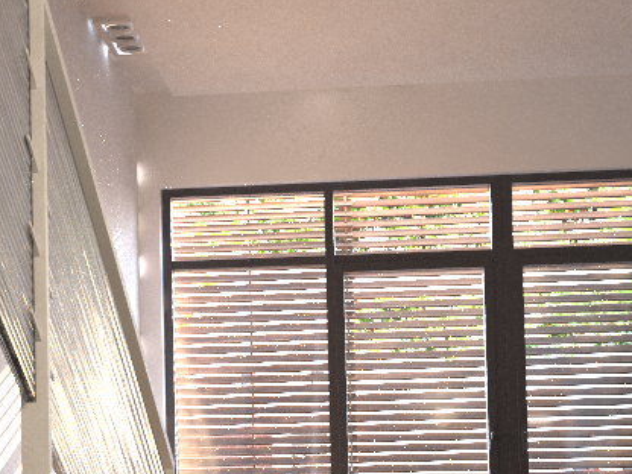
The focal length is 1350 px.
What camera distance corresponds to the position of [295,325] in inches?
359

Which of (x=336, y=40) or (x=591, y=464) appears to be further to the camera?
(x=591, y=464)

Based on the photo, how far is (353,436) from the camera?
898 centimetres

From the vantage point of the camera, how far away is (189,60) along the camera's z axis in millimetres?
8103

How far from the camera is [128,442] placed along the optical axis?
10.2ft

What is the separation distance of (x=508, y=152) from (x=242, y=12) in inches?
97.5

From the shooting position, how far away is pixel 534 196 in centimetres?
919

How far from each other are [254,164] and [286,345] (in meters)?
1.23

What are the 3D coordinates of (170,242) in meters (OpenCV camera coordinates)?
(-0.99, 0.04, 9.17)

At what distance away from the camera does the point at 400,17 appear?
7.51 meters

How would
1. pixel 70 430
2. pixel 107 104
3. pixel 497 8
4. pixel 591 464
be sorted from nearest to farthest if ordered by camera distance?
pixel 70 430
pixel 497 8
pixel 107 104
pixel 591 464

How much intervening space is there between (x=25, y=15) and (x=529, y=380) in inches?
277

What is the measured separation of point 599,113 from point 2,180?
7360 millimetres

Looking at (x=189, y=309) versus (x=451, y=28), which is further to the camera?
(x=189, y=309)

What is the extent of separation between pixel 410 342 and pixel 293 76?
76.0 inches

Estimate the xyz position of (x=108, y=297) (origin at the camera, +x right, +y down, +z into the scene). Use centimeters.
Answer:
(-46, 13, 297)

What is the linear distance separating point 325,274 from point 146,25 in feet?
7.92

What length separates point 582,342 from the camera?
9.01 metres

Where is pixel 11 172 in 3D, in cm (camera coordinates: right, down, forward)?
(-50, -10, 219)

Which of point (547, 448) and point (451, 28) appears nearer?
point (451, 28)

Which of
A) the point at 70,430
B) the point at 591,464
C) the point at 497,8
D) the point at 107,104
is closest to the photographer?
the point at 70,430

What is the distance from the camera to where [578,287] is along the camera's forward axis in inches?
357

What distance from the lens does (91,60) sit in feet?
25.5
